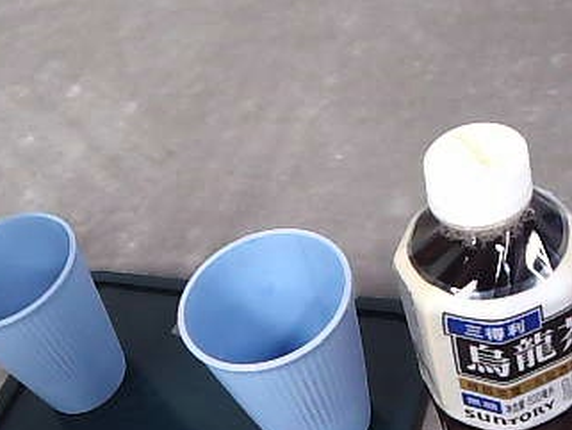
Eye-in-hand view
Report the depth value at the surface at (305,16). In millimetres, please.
It's about 720 mm away.
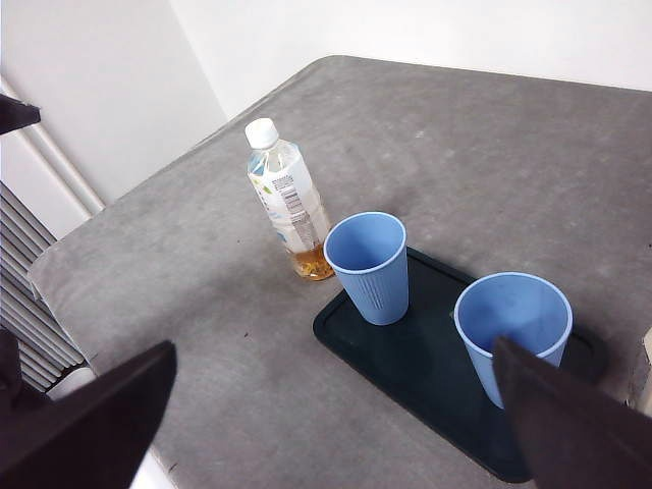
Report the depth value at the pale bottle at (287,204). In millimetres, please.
It's about 486 mm away.
